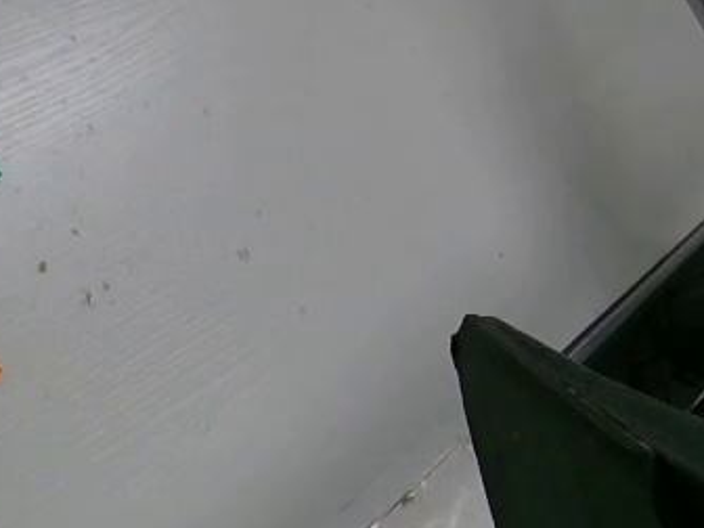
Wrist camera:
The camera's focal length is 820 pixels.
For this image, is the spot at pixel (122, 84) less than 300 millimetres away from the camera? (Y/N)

N

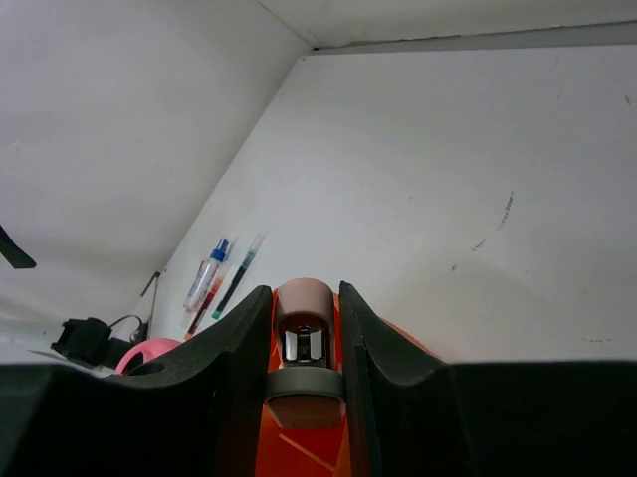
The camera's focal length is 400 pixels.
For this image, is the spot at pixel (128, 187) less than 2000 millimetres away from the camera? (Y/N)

Y

